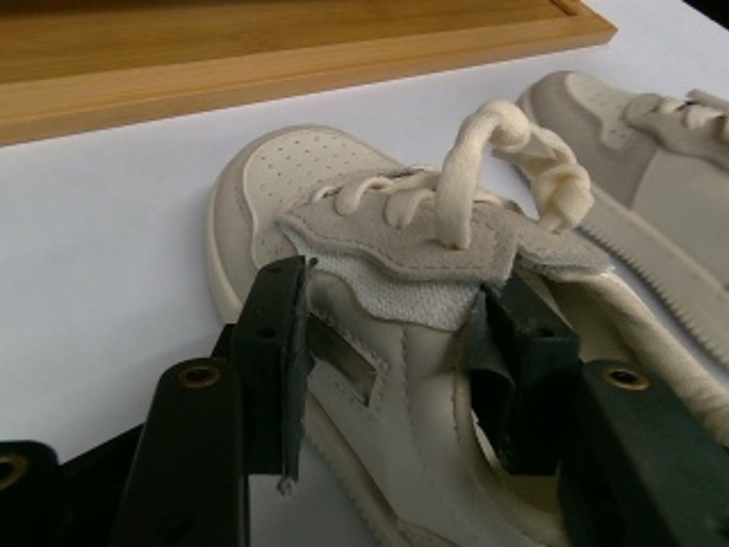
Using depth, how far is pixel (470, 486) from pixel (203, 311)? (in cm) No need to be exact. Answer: Estimated: 10 cm.
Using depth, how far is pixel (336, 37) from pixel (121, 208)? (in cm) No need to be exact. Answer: Estimated: 15 cm.
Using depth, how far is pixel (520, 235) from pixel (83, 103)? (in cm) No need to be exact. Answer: Estimated: 16 cm.
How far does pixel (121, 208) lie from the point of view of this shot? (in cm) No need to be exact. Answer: The depth is 16 cm.
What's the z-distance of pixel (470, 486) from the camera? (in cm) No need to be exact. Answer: About 8 cm from the camera.
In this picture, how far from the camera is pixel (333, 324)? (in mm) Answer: 92 mm or so.
